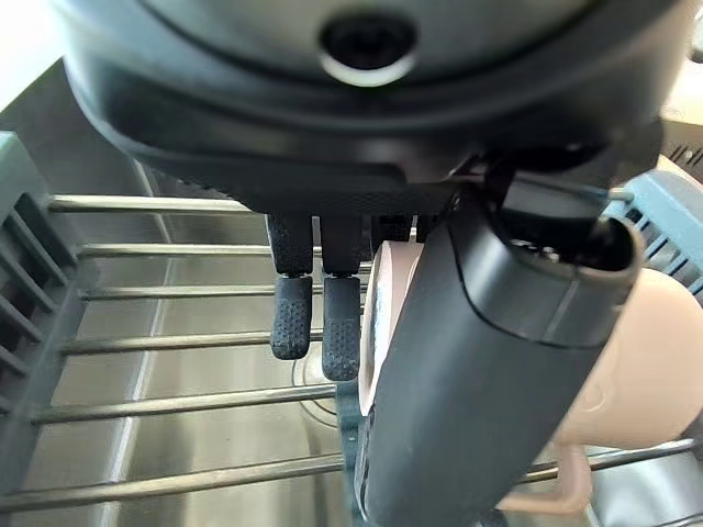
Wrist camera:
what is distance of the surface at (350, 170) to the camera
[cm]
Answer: 6
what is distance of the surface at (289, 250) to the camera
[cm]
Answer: 14
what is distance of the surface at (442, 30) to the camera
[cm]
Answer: 4
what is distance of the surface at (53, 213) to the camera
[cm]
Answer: 16
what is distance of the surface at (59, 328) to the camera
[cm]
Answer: 17
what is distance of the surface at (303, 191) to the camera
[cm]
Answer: 8
